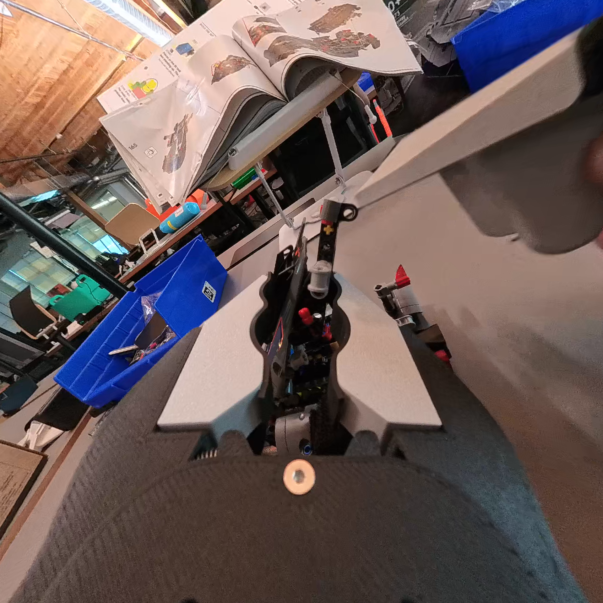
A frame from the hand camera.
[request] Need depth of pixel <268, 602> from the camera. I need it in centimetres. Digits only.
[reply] 3.6
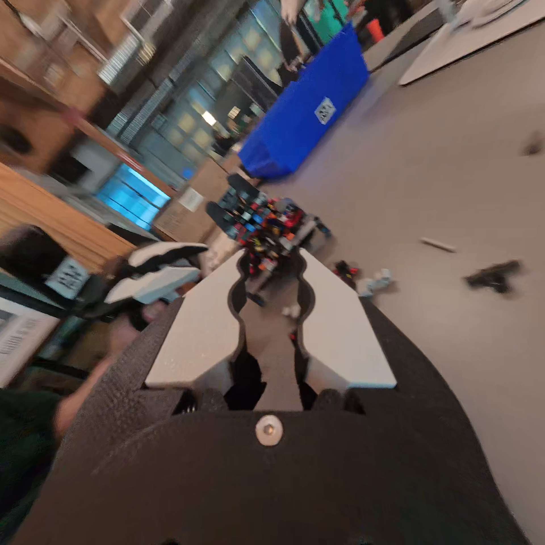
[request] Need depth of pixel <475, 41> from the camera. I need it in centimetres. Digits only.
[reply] 26.4
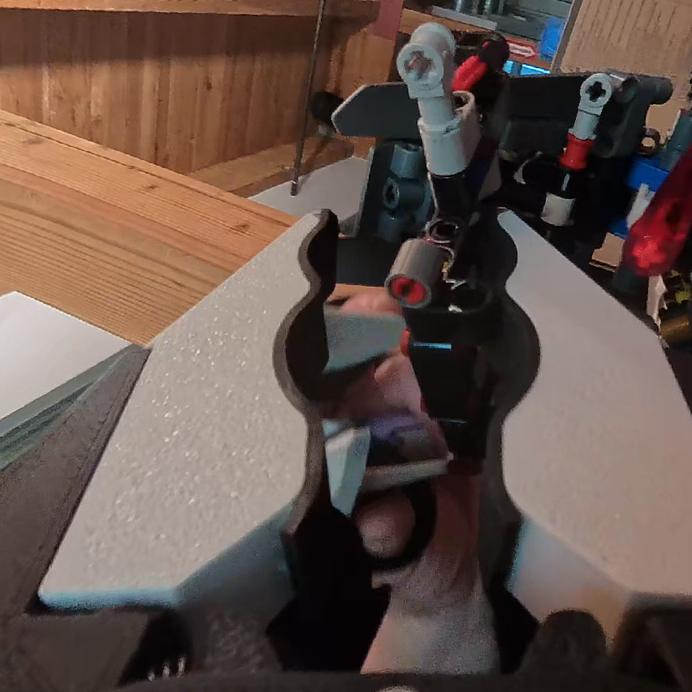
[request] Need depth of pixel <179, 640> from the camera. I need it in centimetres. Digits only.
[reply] 6.9
